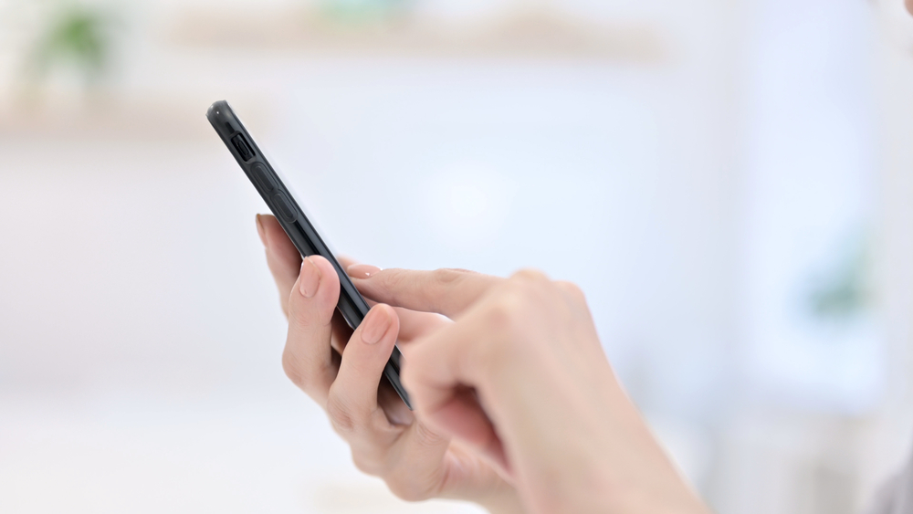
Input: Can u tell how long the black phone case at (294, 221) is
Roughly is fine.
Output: About 143 millimetres
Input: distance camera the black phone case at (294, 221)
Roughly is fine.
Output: About 351 millimetres
